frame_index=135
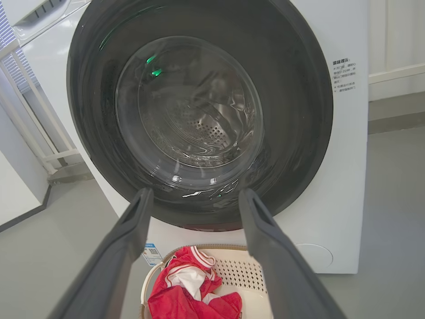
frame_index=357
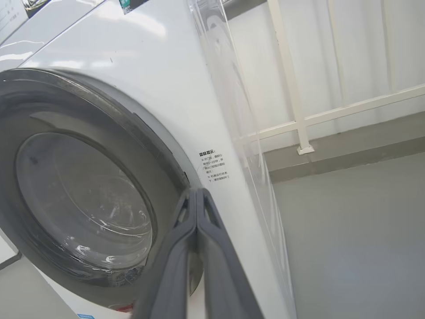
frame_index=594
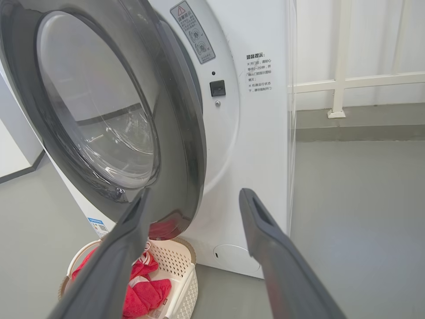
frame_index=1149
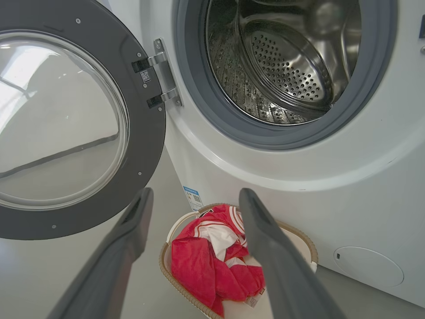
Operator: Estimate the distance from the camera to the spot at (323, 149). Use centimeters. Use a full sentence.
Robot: The estimated depth of the spot at (323, 149) from the camera is 34.1 centimeters.
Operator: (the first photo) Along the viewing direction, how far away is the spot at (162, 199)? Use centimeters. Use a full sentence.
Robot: The depth of the spot at (162, 199) is 46.6 centimeters.
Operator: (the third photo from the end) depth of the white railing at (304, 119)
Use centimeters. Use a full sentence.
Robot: Seen from the camera, the white railing at (304, 119) lies at a depth of 100.9 centimeters.
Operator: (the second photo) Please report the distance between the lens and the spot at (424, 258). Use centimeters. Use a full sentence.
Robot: The distance from the camera to the spot at (424, 258) comes out to 53.8 centimeters.
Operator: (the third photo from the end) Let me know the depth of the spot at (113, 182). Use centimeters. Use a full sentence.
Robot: The spot at (113, 182) has a depth from the camera of 37.3 centimeters.
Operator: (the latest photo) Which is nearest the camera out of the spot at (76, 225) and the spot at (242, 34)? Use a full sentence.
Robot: Between the spot at (242, 34) and the spot at (76, 225), the nearer to the camera turns out to be the spot at (76, 225).
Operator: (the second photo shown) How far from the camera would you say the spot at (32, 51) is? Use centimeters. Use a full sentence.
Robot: The spot at (32, 51) lies at roughly 26.7 centimeters from the camera.
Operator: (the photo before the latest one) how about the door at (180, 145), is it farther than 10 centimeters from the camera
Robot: yes
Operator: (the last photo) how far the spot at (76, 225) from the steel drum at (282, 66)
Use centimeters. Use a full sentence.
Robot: The spot at (76, 225) and the steel drum at (282, 66) sit about 62.1 centimeters from each other.
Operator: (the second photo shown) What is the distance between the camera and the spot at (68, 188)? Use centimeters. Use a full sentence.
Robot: The distance between the lens and the spot at (68, 188) is 39.8 centimeters.
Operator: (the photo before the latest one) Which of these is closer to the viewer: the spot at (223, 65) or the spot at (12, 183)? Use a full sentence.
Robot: Of the spot at (12, 183) and the spot at (223, 65), the one nearer the lens is the spot at (223, 65).
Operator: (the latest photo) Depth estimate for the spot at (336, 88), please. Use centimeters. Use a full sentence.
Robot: The estimated depth of the spot at (336, 88) from the camera is 57.0 centimeters.
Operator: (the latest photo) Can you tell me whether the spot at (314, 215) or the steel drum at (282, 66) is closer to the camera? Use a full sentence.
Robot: Between the spot at (314, 215) and the steel drum at (282, 66), the one that comes first in depth is the spot at (314, 215).
